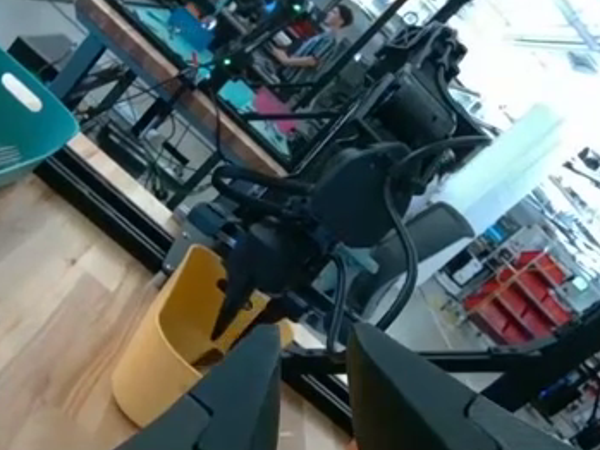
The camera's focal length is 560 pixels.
Assess if the surface at [0, 11] is at a larger distance from the camera than the surface at [174, 419]. (Y/N)
Y.

Distance from the surface at [152, 272] to the surface at [174, 419] in inches? Just the number.
22.8

What's the depth to the surface at [152, 272] in inches? Just the number.
24.5

From this vantage point, how far off is the surface at [117, 397] in inches? Just the number.
16.4

Which of the surface at [12, 19] and the surface at [35, 189] is the camera farther from?
surface at [12, 19]

